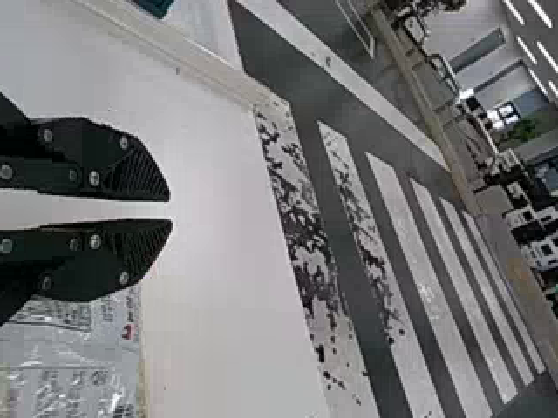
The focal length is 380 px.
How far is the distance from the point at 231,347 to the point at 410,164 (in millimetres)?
4285

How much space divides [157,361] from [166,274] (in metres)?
0.08

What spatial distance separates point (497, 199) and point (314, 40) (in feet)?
13.07

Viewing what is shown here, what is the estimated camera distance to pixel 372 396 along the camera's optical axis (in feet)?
5.84

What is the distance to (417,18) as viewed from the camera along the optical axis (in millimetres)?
7604

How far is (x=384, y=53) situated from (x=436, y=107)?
141.7 cm

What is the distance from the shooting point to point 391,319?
2.27m

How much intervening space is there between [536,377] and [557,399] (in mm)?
653

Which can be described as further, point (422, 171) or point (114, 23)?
point (422, 171)

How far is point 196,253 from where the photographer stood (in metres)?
0.39

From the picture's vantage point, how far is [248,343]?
382mm

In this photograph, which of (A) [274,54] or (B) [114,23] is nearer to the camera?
(B) [114,23]

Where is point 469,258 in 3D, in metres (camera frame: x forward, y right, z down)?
(4.421, 2.264, 0.590)

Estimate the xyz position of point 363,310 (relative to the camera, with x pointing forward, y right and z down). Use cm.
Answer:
(207.2, 46.5, 56.1)

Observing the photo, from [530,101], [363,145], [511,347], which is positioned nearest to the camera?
[363,145]

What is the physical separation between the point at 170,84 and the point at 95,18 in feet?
0.34

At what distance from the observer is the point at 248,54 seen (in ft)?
8.12

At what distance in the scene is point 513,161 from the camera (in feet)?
26.26

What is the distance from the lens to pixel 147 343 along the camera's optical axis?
305mm

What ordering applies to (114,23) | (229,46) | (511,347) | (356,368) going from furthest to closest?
(511,347) → (356,368) → (229,46) → (114,23)

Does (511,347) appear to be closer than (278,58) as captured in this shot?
No

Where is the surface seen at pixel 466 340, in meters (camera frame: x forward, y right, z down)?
(3.069, 1.544, 1.086)

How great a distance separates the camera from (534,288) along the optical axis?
6221 mm
